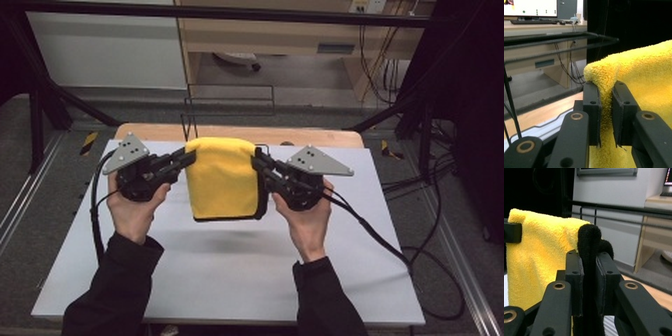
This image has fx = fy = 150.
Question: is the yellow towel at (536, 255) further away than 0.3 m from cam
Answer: no

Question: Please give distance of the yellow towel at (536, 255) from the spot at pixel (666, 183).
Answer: about 1.76 m

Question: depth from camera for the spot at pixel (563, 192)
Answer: about 1.45 m

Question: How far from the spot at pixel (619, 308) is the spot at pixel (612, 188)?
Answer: about 1.53 m

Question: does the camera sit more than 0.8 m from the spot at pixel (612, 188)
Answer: yes

